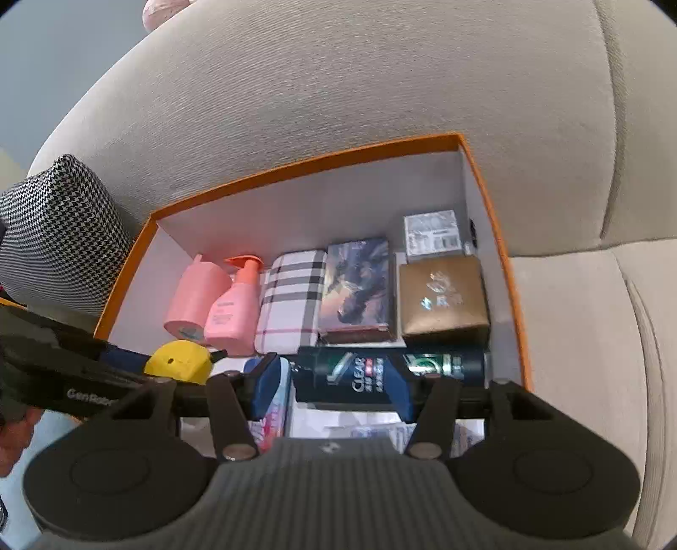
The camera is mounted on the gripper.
(1) Check: point (138, 251) nearer than 0.2 meters to camera?
Solution: no
(2) Quick one: depth of point (137, 110)?
Solution: 0.250 meters
(3) Give me the range from the camera to point (568, 102).
Solution: 0.163 meters
(4) Estimate the real-world distance between point (137, 110) and point (207, 239).
Solution: 0.162 meters
